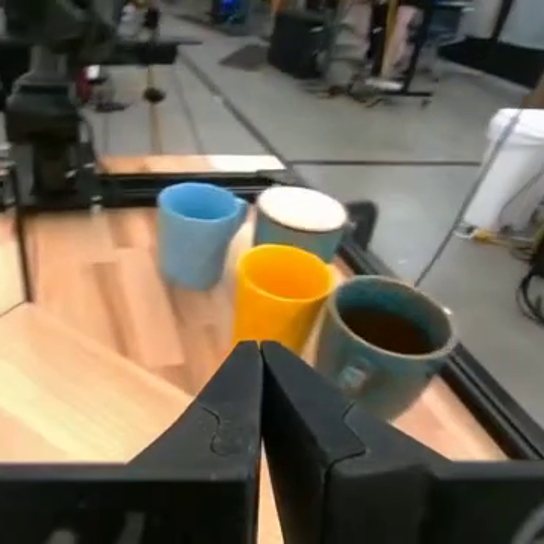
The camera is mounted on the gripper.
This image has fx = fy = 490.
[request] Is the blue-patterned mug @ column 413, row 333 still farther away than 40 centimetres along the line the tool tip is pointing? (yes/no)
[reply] No.
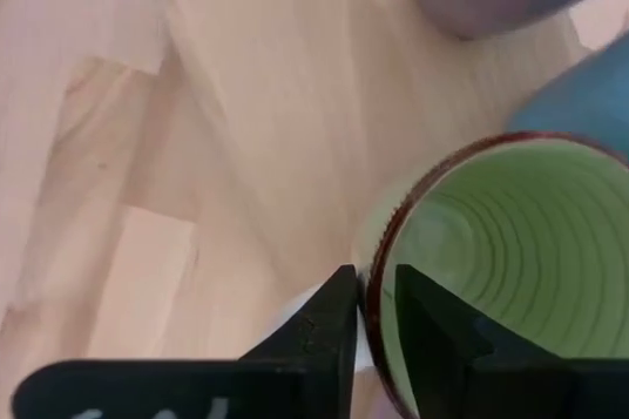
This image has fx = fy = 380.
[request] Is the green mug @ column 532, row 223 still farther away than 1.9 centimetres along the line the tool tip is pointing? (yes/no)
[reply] Yes.
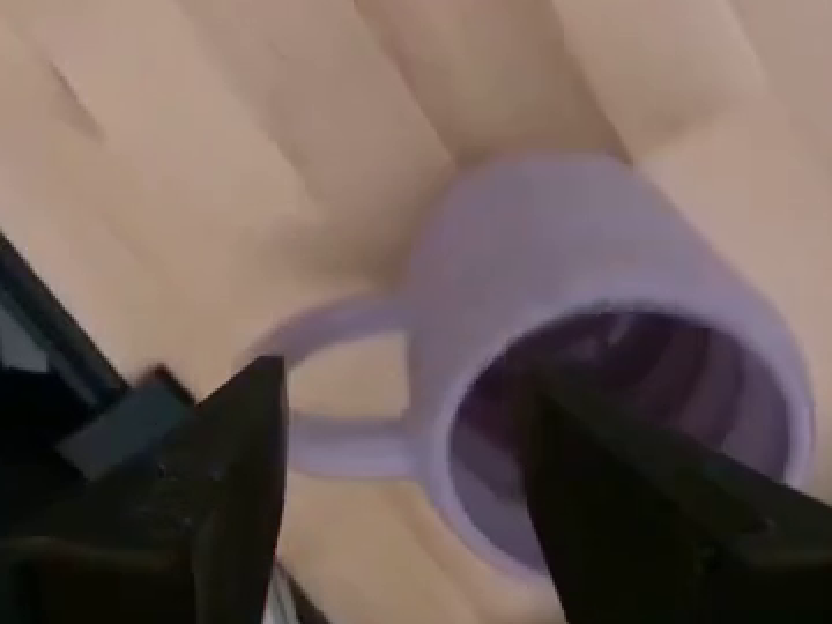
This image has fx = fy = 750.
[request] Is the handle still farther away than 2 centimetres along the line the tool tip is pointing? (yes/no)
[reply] Yes.
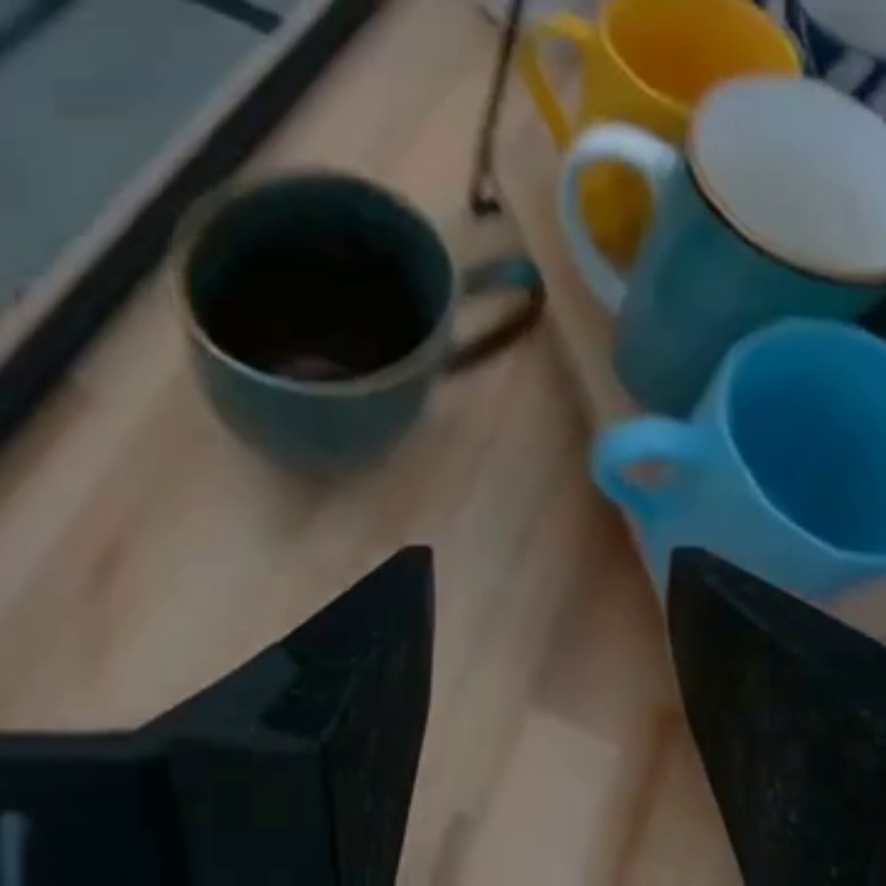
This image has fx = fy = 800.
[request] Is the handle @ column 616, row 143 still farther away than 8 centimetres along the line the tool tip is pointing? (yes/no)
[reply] Yes.
